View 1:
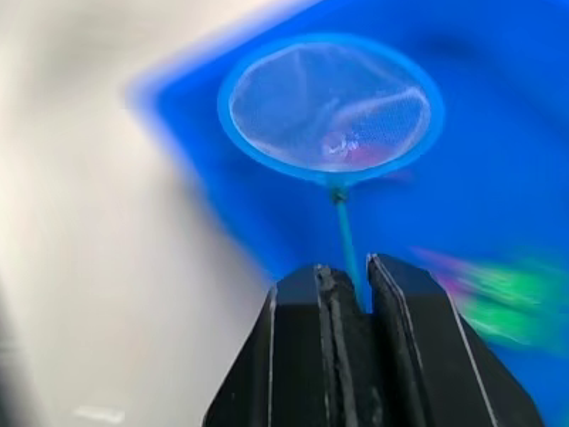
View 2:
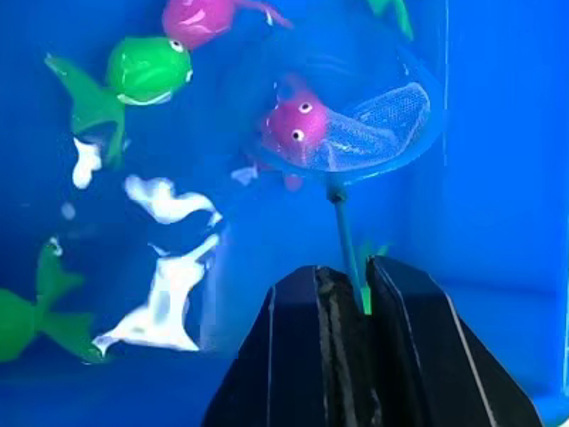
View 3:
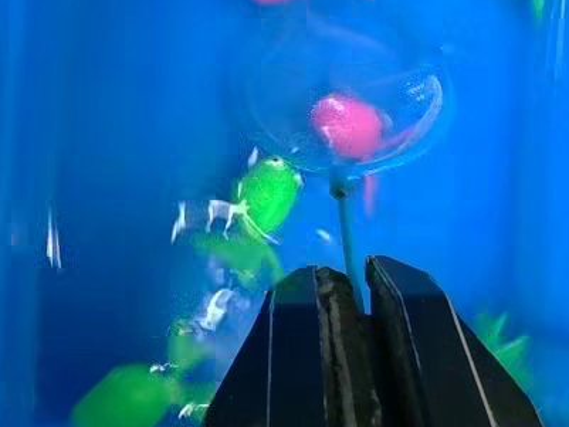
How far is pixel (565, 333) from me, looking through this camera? approximately 19.4 centimeters
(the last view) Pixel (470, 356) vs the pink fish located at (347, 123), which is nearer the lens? pixel (470, 356)
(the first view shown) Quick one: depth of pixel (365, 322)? approximately 7.5 centimeters
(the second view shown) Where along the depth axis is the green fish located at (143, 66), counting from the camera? approximately 15.2 centimeters
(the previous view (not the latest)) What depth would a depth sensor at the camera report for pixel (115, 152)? approximately 15.6 centimeters
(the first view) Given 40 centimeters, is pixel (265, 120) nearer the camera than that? yes
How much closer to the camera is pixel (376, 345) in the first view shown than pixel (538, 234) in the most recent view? 13.2 centimeters
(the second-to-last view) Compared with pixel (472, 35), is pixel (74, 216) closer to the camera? yes
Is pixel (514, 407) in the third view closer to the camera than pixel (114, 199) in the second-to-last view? yes
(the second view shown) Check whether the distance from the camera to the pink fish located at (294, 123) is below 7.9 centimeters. no
